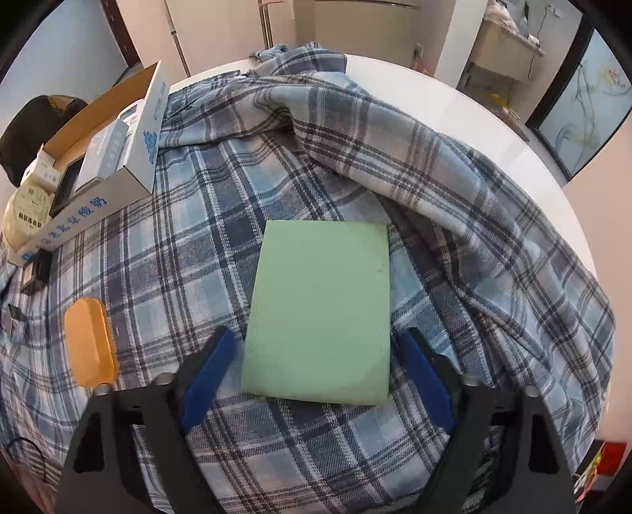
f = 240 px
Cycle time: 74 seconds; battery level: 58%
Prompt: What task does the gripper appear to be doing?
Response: Picking up a green rectangular object

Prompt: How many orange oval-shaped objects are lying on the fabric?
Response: There is one orange oval-shaped object.

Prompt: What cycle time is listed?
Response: The cycle time is 74 seconds.

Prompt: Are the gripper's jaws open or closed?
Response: The gripper is open.

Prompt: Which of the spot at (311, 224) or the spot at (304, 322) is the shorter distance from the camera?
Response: Looking at the spot at (311, 224) and the spot at (304, 322), what sits nearer the lens is the spot at (304, 322).

